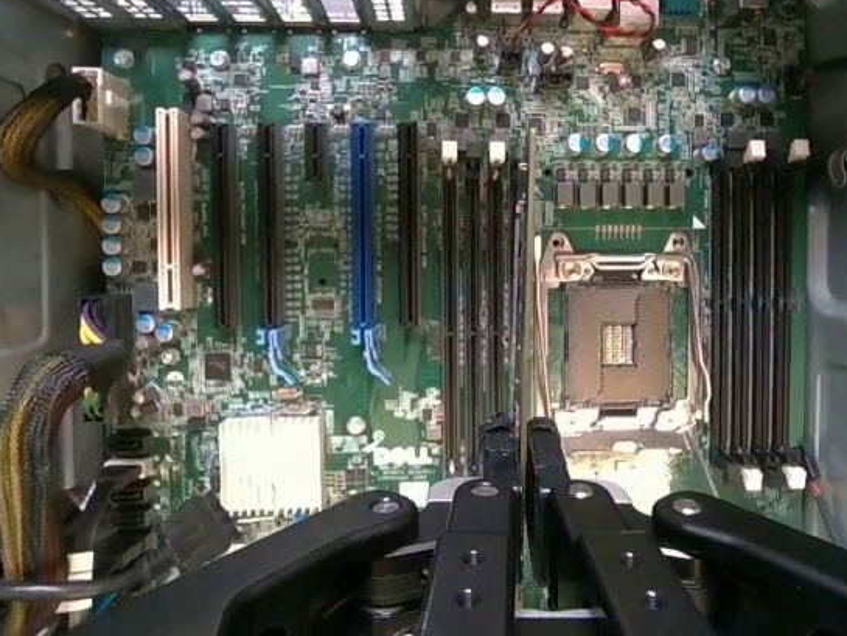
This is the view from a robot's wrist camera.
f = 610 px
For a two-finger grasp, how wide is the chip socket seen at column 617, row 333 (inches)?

Approximately 1.9 in.

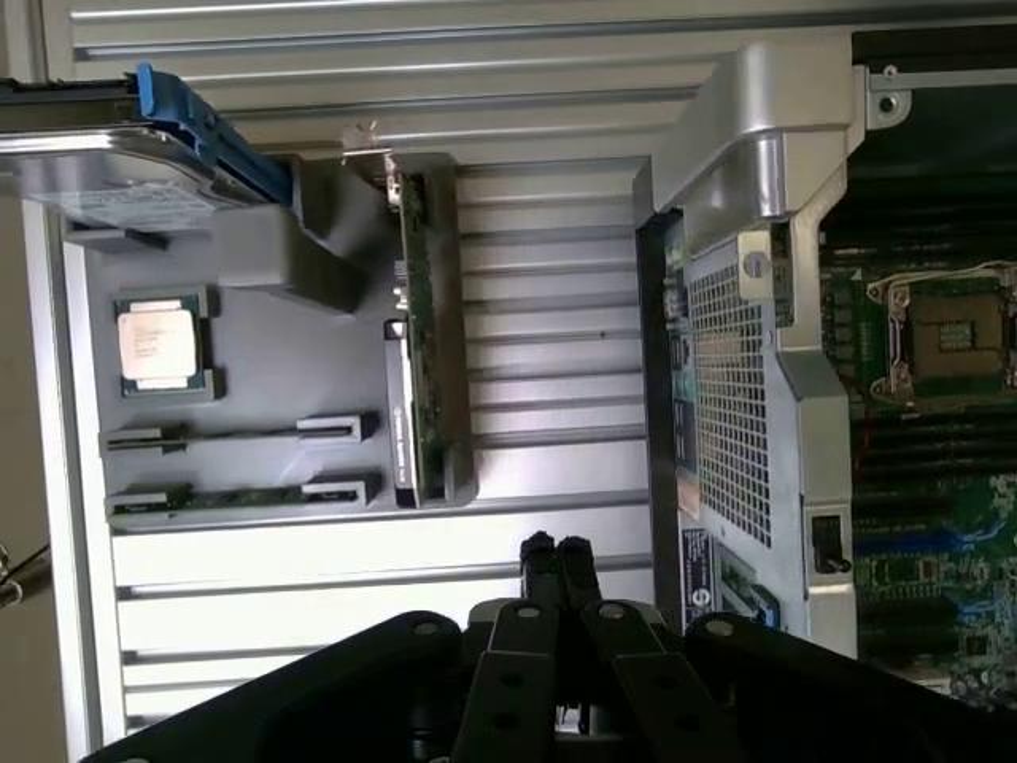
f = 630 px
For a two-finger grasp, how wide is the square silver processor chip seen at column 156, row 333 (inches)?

Approximately 1.7 in.

